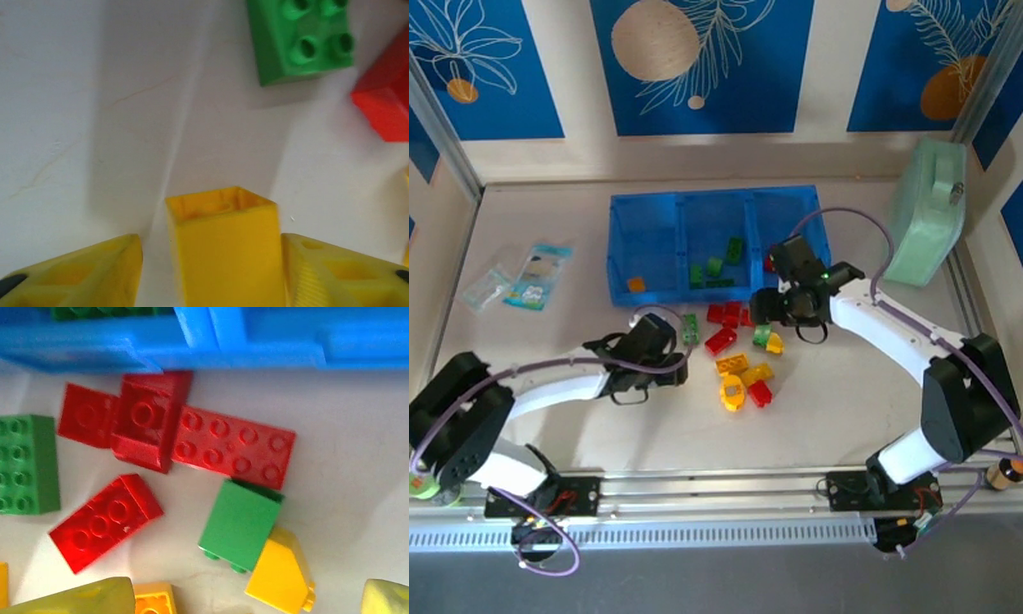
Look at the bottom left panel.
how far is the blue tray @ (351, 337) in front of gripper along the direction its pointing About 6.4 centimeters
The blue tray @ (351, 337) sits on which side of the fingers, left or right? Right
